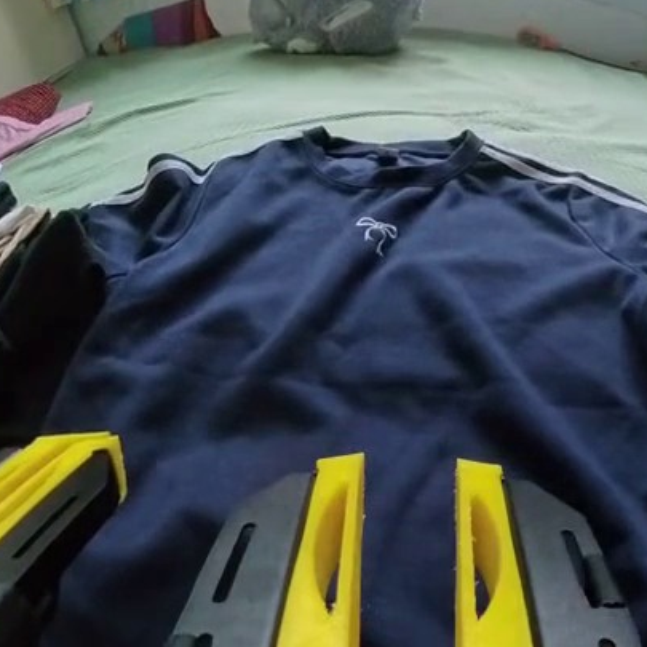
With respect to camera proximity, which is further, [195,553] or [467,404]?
[467,404]

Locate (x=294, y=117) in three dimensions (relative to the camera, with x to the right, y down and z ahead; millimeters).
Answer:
(-58, -351, 755)

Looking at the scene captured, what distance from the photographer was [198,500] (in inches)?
10.67

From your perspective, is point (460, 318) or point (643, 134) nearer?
point (460, 318)

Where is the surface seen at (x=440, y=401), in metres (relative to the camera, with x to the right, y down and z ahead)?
(0.084, 0.055, 0.314)

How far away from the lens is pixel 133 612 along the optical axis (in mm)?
228

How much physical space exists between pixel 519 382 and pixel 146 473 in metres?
0.277

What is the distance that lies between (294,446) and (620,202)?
18.07 inches

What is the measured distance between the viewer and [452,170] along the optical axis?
523 millimetres

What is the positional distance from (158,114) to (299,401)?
853 mm

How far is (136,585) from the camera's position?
0.236 metres

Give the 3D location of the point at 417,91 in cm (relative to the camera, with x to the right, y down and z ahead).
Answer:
(16.5, -48.3, 87.8)

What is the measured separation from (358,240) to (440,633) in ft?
1.146

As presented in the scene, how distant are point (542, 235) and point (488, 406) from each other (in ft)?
0.761

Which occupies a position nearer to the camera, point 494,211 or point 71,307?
point 71,307

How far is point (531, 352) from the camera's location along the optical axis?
330 mm

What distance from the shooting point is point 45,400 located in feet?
1.189

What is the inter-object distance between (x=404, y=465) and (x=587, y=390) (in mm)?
154

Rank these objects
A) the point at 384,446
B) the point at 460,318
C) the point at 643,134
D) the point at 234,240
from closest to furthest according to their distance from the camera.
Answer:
the point at 384,446 → the point at 460,318 → the point at 234,240 → the point at 643,134

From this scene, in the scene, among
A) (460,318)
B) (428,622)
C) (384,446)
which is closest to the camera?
(428,622)

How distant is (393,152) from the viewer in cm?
55.9

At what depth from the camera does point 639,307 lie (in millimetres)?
309

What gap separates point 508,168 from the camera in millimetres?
524
